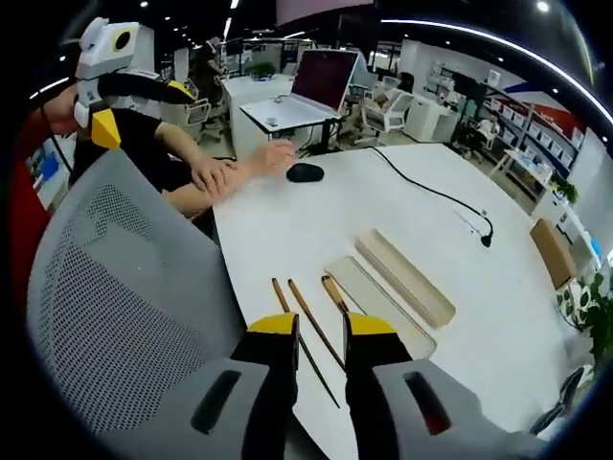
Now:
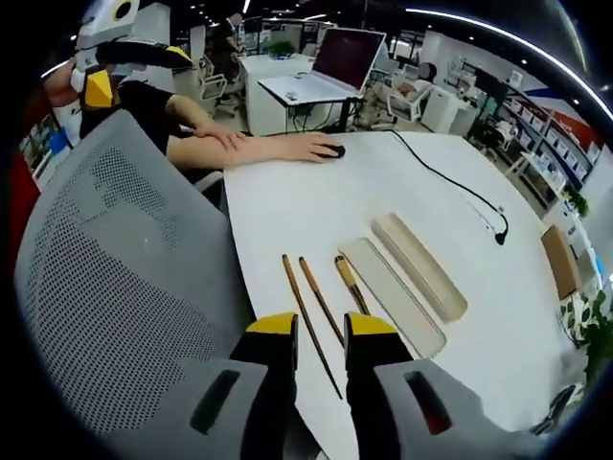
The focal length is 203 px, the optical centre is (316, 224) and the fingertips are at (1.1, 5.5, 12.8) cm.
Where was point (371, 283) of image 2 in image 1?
[357, 298]
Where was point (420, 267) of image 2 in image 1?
[405, 279]
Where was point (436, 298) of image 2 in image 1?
[422, 307]
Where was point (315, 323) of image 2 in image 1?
[307, 339]
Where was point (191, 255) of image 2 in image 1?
[187, 283]
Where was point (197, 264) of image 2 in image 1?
[193, 291]
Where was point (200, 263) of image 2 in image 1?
[196, 290]
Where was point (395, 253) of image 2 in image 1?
[379, 268]
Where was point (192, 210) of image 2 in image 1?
[185, 242]
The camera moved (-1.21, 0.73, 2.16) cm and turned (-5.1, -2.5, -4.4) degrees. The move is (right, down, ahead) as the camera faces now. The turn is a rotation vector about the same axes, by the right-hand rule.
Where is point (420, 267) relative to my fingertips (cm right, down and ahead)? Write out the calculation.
In image 1: (405, 279)
Lens distortion: too large to triangulate
Depth ≈ 30.4 cm
Right of the camera ≈ 17.5 cm
Down from the camera ≈ 7.4 cm
From the fingertips = (right, down, depth) − fingertips = (17.5, 7.4, 30.4) − (1.1, 5.5, 12.8) = (16.4, 1.9, 17.6) cm
If I closed now, would that point be between the fingertips? no
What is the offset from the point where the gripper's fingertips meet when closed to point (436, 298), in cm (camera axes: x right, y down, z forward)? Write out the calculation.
In image 1: (422, 307)
Lens distortion: too large to triangulate
Depth ≈ 27.2 cm
Right of the camera ≈ 19.4 cm
Down from the camera ≈ 12.1 cm
From the fingertips = (right, down, depth) − fingertips = (19.4, 12.1, 27.2) − (1.1, 5.5, 12.8) = (18.3, 6.6, 14.4) cm
If I closed now, would that point be between the fingertips? no
